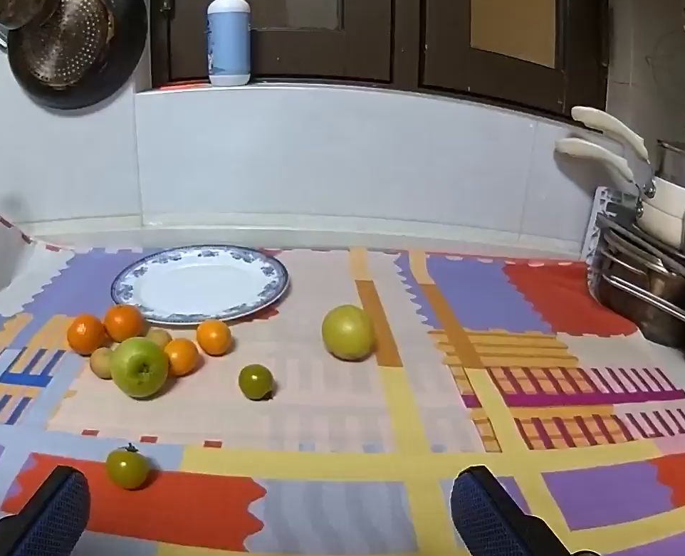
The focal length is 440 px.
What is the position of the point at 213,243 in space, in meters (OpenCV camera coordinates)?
(-0.185, -0.052, 0.620)

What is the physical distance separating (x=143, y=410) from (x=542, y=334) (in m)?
0.445

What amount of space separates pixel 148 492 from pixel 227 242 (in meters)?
0.429

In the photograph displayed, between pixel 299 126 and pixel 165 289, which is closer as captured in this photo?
pixel 165 289

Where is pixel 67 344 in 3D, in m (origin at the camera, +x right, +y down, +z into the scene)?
(-0.283, 0.063, 0.386)

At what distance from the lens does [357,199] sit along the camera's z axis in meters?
0.630

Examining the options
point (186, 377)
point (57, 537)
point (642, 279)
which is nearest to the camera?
point (57, 537)

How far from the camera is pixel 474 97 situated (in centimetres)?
63.9

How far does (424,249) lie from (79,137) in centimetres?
54.1

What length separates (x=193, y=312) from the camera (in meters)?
0.458

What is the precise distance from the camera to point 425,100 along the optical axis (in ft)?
1.892

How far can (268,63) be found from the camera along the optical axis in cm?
59.9

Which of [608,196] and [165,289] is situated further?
[608,196]

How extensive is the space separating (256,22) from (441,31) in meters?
0.280

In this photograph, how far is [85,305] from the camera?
46.3 centimetres

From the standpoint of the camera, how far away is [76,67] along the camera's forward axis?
465 millimetres

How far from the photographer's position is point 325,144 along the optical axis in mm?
593

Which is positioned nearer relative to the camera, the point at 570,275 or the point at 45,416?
the point at 45,416

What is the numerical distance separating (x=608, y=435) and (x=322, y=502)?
27.4cm

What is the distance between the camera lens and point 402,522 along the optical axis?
9.68 inches

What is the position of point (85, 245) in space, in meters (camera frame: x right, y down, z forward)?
(-0.392, -0.061, 0.596)

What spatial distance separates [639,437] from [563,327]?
20.5 cm

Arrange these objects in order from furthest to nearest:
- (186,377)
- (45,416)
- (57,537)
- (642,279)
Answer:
1. (642,279)
2. (186,377)
3. (45,416)
4. (57,537)
